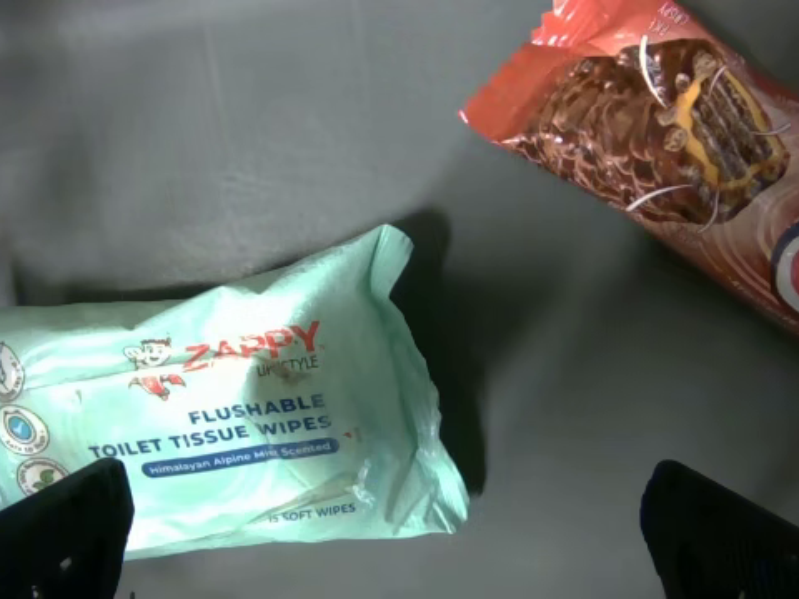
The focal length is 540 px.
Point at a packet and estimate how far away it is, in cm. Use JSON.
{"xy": [253, 391], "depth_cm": 12.3}
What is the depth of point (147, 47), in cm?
14.0
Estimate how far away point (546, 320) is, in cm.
14.2
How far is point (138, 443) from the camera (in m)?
0.13
